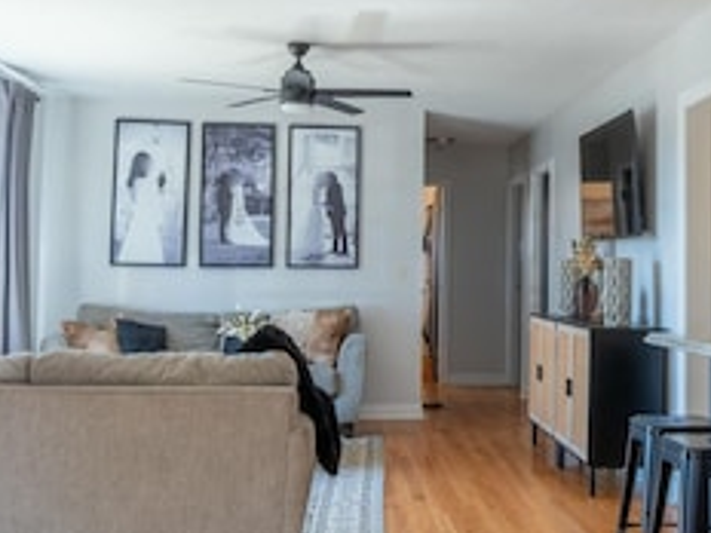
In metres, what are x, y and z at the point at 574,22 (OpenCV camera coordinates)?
(1.11, -1.23, 4.71)

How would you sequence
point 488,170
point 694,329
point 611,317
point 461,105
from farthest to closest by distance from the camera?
point 488,170
point 461,105
point 611,317
point 694,329

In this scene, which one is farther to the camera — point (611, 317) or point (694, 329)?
point (611, 317)

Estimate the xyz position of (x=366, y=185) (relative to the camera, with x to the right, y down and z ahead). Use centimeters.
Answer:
(11, -63, 738)

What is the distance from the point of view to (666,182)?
16.2 ft

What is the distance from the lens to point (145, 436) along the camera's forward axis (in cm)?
302

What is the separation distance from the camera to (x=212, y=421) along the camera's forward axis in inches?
118

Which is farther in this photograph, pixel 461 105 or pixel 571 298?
pixel 461 105

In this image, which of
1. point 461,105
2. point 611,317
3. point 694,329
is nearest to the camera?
point 694,329

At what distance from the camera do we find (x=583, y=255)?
5757mm

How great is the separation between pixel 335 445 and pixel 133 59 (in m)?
3.52

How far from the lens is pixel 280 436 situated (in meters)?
3.00

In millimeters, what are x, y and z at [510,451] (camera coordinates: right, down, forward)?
(1005, 1175, 6114)

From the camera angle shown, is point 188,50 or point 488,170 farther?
point 488,170

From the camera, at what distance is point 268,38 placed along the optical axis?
209 inches

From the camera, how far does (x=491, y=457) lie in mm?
5924

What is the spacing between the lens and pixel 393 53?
5.58m

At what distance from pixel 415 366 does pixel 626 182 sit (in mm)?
2630

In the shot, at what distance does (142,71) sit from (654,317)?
361 cm

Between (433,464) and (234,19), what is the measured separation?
2764 mm

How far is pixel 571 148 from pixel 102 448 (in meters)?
4.91

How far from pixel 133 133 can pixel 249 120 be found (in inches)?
34.0

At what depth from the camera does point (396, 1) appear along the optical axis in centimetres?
447
